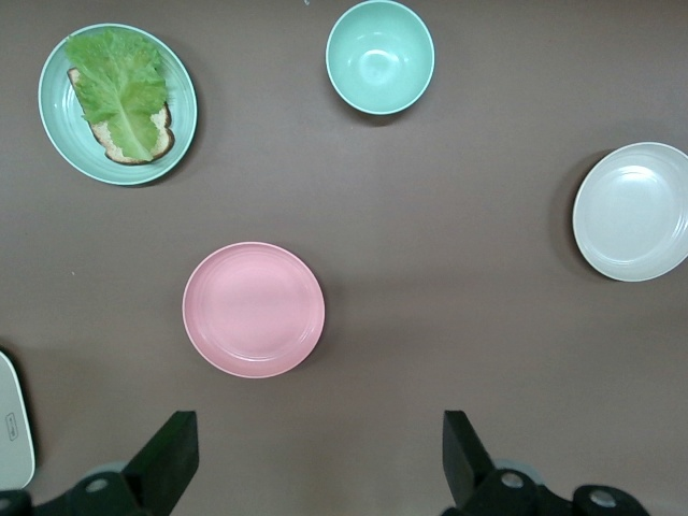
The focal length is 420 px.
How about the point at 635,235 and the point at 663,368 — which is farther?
the point at 663,368

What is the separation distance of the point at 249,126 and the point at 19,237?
1.174 feet

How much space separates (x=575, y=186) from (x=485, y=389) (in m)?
0.330

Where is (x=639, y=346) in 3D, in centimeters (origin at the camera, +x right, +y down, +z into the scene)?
(45.2, 13.0, 64.0)

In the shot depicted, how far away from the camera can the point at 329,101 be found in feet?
1.858

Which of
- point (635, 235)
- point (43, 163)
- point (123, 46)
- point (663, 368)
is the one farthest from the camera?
point (663, 368)

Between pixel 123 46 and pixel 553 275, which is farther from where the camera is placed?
pixel 553 275

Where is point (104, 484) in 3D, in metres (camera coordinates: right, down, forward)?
(-0.061, 0.056, 0.103)

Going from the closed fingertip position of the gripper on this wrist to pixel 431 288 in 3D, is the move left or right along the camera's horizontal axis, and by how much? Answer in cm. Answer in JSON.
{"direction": "right", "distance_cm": 13.4}

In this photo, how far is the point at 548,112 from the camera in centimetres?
58.0

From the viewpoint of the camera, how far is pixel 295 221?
59.0 centimetres

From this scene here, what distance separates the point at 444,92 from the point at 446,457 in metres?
0.531

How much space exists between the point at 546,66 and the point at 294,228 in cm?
41.6

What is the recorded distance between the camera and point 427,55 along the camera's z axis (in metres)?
0.533

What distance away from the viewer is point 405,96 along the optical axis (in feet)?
1.807

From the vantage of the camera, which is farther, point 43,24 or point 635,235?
point 635,235

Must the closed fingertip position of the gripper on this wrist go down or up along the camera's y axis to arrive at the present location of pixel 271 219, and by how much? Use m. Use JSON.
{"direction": "up", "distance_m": 0.123}

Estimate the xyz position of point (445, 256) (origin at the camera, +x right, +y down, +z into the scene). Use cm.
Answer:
(14.3, -0.9, 60.6)

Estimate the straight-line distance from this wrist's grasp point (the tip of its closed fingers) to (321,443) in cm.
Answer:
52.8

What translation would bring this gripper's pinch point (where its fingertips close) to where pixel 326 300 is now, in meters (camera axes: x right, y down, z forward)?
(-0.020, -0.007, 0.445)

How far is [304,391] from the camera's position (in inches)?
24.80

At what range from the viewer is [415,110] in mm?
573

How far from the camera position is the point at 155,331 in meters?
0.606

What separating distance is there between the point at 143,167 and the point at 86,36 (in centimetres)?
17.3

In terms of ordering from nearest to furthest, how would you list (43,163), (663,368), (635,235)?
(43,163) < (635,235) < (663,368)

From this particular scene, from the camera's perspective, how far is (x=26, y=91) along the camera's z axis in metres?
0.549

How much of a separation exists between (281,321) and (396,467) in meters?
0.297
